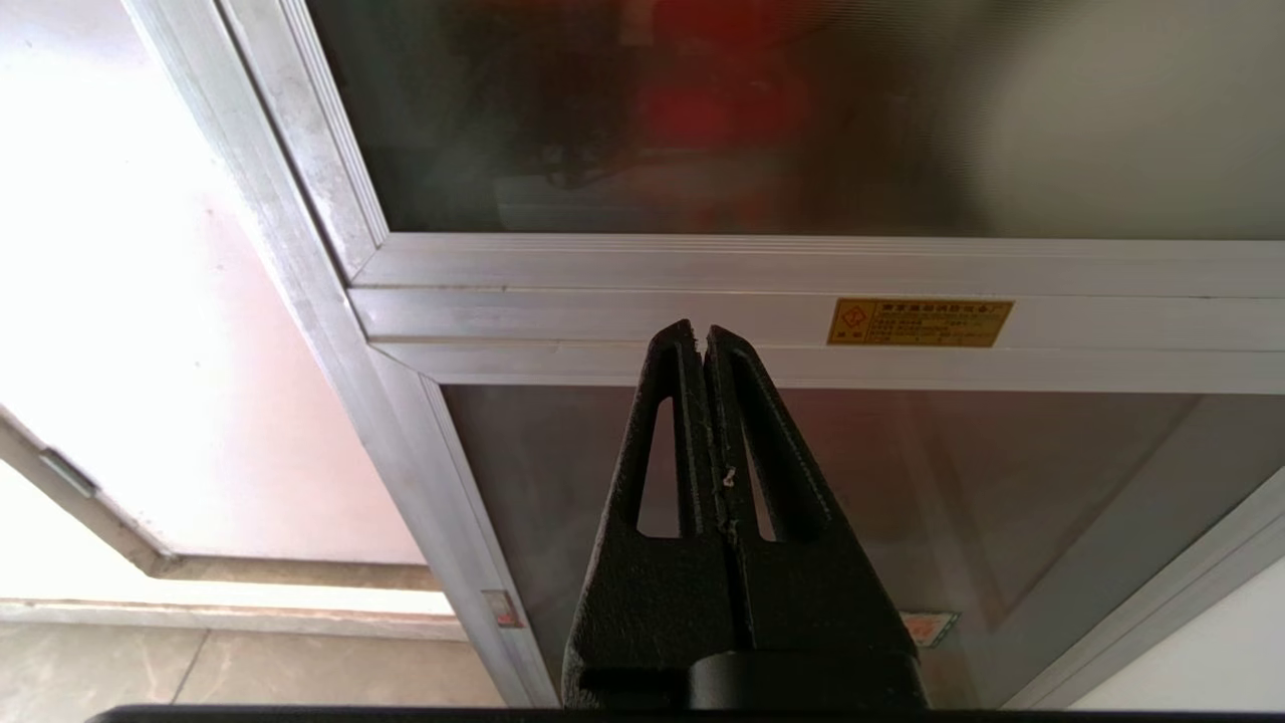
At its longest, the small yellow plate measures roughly 93 mm.
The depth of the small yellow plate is 350 mm.
